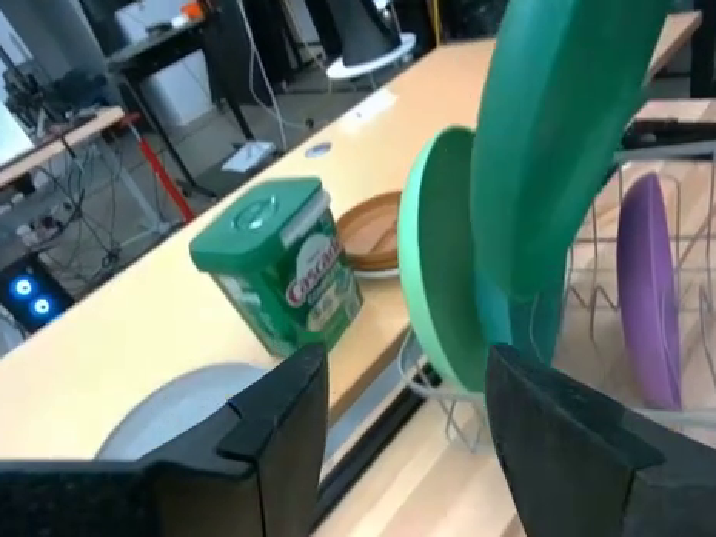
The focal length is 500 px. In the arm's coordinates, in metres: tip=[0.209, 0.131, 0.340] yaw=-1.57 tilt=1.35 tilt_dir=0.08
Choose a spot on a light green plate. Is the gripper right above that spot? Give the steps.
Light green plate: at (448, 262)
Spot straight below the gripper: below the image
Offset right in the image ≈ 0.019 m
Offset up in the image ≈ 0.245 m
Image right, in the arm's axes = (cos(yaw), sin(yaw)) = (cos(-1.57), sin(-1.57)) = (0.001, -1.000)
Image up, in the arm's axes = (-sin(yaw), cos(yaw)) = (1.000, 0.001)
Move = offset right × image right + offset up × image up = 0.019 × (0.001, -1.000) + 0.245 × (1.000, 0.001) = (0.245, -0.019) m
New position = tip + move = (0.209, 0.131) + (0.245, -0.019) = (0.454, 0.112) m
Length of the move = √(0.245² + (-0.019)²) = 0.246 m
Lined up (within 0.02 m)? 0.246 ≥ 0.02, so no
